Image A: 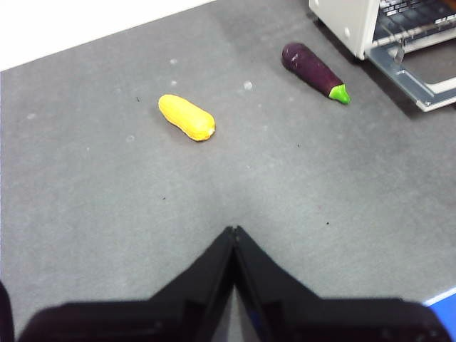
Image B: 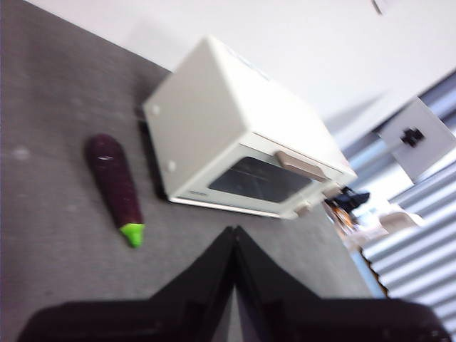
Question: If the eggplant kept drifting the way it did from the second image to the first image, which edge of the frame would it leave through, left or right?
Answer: right

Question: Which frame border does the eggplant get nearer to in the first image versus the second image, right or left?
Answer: right

